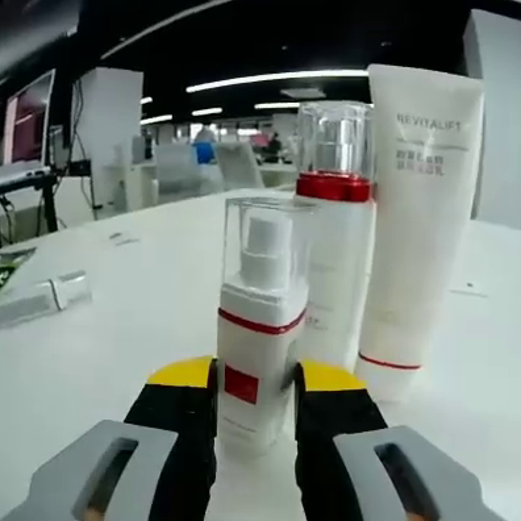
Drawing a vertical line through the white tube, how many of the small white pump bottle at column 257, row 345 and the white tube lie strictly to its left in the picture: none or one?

one

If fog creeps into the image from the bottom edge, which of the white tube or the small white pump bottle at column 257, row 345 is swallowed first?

the small white pump bottle

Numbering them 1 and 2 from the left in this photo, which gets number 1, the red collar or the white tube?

the red collar

